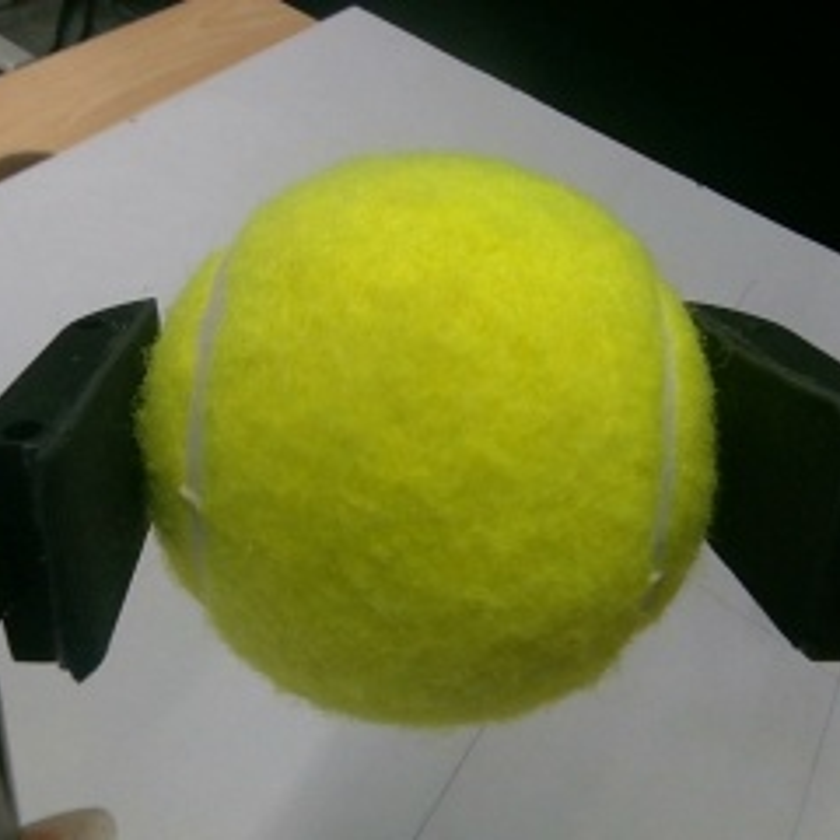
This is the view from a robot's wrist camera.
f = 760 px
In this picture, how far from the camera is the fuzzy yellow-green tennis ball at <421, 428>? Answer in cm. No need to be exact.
7cm
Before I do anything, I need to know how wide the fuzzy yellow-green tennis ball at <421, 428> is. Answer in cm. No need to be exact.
6cm
